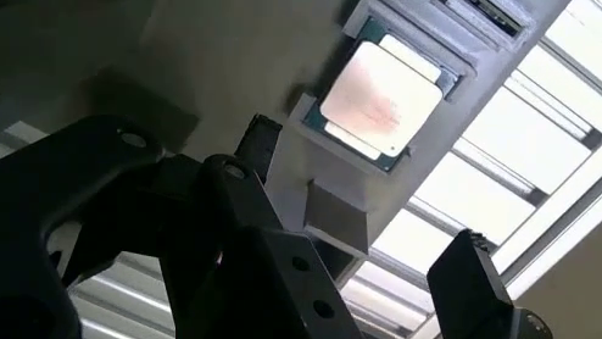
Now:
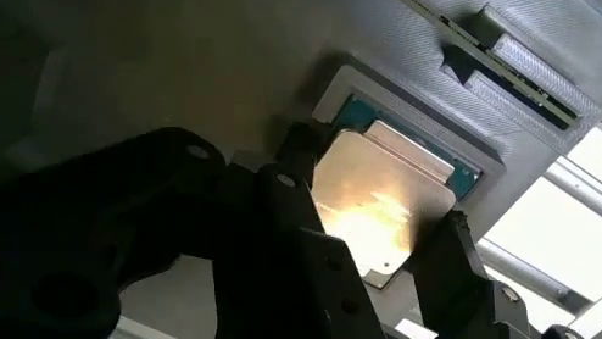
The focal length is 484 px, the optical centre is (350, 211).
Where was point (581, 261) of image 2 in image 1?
[538, 159]
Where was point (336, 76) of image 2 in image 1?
[360, 2]
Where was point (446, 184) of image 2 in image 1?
[435, 83]
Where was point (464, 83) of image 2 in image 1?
[445, 4]
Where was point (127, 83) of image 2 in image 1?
[211, 10]
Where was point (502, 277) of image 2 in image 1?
[478, 172]
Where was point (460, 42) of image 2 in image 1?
out of view
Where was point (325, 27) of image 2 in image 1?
out of view
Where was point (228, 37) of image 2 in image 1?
out of view
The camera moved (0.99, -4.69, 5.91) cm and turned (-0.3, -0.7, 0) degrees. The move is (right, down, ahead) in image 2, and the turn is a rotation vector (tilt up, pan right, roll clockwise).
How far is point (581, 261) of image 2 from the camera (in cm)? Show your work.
Match in image 1: (538, 159)
Lens distortion: small
With the camera's turn undone = (538, 159) rotated by (0.3, 0.7, 0) degrees = (545, 156)
Parallax in y = 156 - 261 = -105 px
Pixels from centre = 156 - 211 = -55 px
Depth = (focal length * move down - pixels from centre * move ahead) / parallax = (484 * (-4.69) - (-55) * 5.91) / (-105) = (-2269.96 - (-325.05)) / (-105) = -1944.91 / (-105) = 18.5 cm
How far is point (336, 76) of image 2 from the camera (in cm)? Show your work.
Match in image 1: (360, 2)
Lens distortion: small
With the camera's turn undone = (360, 2) rotated by (0.3, 0.7, 0) degrees = (366, -1)
Parallax in y = -1 - 76 = -77 px
Pixels from centre = -1 - 211 = -212 px
Depth = (focal length * move down - pixels from centre * move ahead) / parallax = (484 * (-4.69) - (-212) * 5.91) / (-77) = (-2269.96 - (-1252.92)) / (-77) = -1017.04 / (-77) = 13.2 cm
